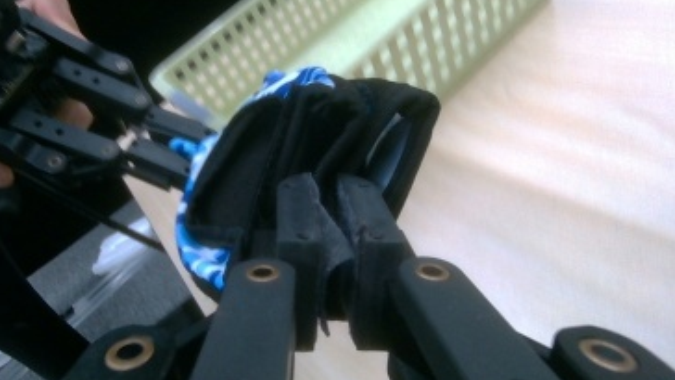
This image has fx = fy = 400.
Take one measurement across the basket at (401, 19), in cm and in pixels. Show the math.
Physical size ≈ 31.0 cm
Opposite edges: (175, 53), (541, 5)
Apparent size = sqrt((541 - 175)^2 + (53 - 5)^2) = 369 px
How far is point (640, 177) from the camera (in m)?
0.198
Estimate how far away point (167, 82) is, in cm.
34.0
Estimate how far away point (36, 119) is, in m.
0.180
